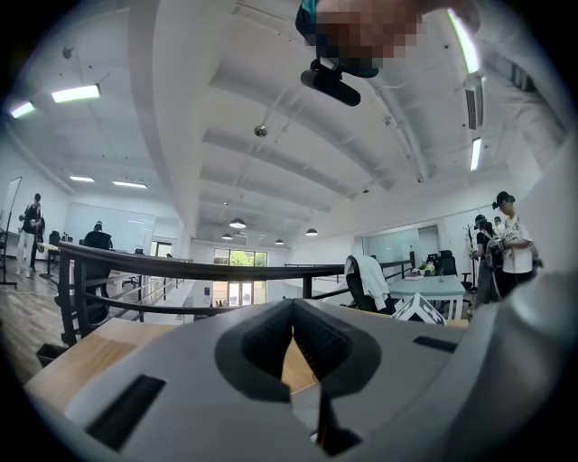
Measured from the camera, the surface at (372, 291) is 0.84 m away.
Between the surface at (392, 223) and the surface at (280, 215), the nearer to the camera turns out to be the surface at (392, 223).
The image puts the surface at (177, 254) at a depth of 4.20 m.
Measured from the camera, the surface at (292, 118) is 2.01 m away.
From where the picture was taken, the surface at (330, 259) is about 5.76 m away.
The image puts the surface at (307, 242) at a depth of 6.80 m.
